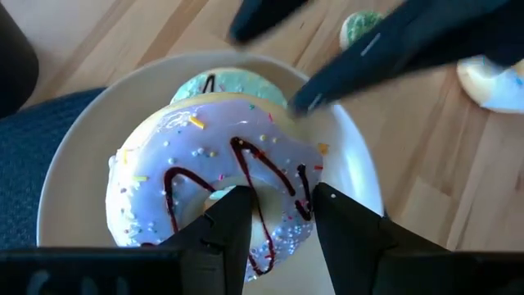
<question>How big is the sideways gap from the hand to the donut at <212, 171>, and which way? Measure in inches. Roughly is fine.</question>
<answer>Should be 1 in left.</answer>
